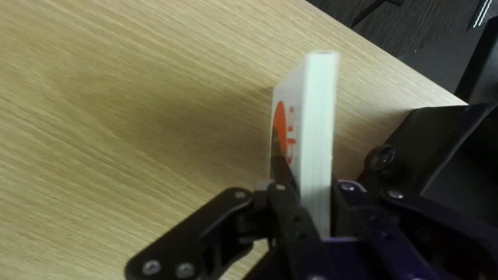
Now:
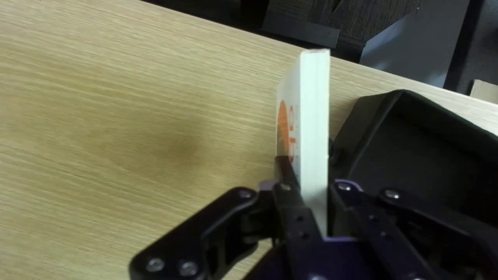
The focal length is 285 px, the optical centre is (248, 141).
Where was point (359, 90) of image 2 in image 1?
[413, 101]
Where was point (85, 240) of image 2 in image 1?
[33, 223]
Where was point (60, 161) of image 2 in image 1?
[23, 105]
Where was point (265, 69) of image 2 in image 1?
[318, 50]
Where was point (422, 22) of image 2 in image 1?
[419, 64]
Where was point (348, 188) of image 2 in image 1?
on the gripper
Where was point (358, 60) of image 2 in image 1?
hidden
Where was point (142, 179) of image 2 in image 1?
[136, 153]
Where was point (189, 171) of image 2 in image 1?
[201, 154]
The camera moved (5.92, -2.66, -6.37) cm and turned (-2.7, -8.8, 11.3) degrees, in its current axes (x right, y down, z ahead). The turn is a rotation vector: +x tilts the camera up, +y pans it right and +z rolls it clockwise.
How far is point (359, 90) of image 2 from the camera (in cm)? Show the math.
Match in image 1: (413, 101)
Lens distortion: small
Without the rotation = (413, 101) rotated by (2.7, 8.8, -11.3) degrees = (465, 42)
Shift in x = 465 − 359 = 106 px
Pixels from centre = 465 − 248 = 217 px
Depth = (focal length × move right − pixels from centre × move ahead) / shift = (285 × 5.92 − 217 × (-6.37)) / 106 = (1687.2 − (-1382.29)) / 106 = 3069.49 / 106 = 29.0 cm
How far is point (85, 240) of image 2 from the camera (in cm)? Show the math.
Match in image 1: (33, 223)
Lens distortion: small
Without the rotation = (33, 223) rotated by (2.7, 8.8, -11.3) degrees = (113, 234)
Shift in x = 113 − 85 = 28 px
Pixels from centre = 113 − 248 = -135 px
Depth = (focal length × move right − pixels from centre × move ahead) / shift = (285 × 5.92 − (-135) × (-6.37)) / 28 = (1687.2 − 859.95) / 28 = 827.25 / 28 = 29.5 cm
